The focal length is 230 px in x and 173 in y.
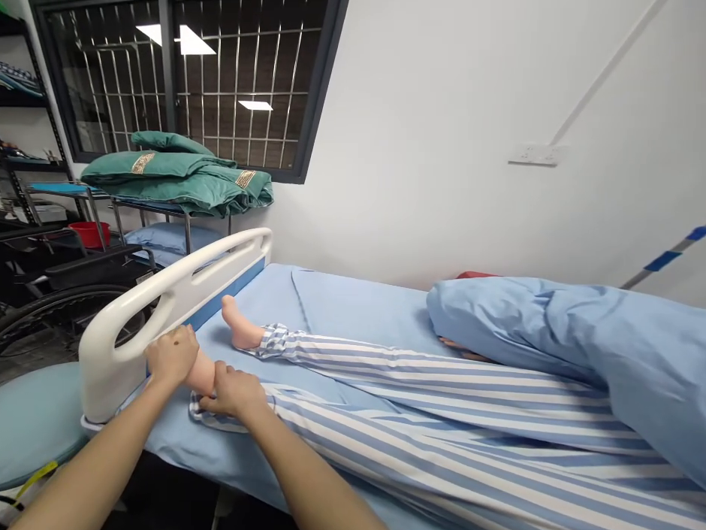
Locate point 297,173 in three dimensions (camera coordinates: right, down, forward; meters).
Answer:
(-0.290, -0.672, 1.276)

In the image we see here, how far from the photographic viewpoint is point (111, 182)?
2.799ft

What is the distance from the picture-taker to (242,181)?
1015mm

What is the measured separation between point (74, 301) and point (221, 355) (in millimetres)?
530

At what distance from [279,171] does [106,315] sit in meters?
1.345

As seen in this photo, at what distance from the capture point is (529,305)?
705 millimetres

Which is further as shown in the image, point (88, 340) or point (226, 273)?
point (226, 273)

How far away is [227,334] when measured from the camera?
550mm

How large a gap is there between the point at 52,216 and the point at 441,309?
8.767 feet

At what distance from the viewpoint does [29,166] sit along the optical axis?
101.8 cm

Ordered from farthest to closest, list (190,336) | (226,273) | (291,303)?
(291,303) → (226,273) → (190,336)

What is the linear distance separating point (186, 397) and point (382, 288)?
0.849 meters

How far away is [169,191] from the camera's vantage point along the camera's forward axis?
2.709 feet

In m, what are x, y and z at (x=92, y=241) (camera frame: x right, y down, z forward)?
(-1.822, -0.231, 1.160)

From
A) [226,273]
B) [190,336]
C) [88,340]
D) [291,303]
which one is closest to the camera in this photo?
[88,340]

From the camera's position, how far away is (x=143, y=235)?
112.0cm

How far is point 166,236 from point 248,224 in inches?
21.33

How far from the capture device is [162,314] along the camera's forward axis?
0.372 meters

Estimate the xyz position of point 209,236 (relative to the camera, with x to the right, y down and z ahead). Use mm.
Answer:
(-989, -278, 1459)

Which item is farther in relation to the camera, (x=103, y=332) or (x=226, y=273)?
(x=226, y=273)

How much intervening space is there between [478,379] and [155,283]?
0.692m

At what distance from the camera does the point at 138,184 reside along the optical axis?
2.856ft
